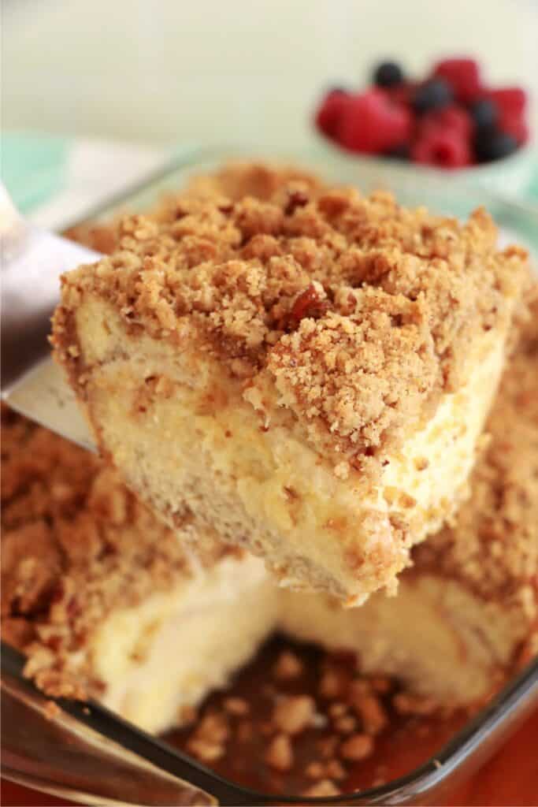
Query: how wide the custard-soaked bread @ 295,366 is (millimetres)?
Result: around 83 millimetres
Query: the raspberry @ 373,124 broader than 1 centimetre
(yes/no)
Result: yes
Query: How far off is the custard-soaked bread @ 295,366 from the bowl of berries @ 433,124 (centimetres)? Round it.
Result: around 26 centimetres
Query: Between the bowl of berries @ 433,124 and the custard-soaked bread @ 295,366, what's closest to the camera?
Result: the custard-soaked bread
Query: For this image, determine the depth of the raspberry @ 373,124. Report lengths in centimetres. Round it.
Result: around 55 centimetres
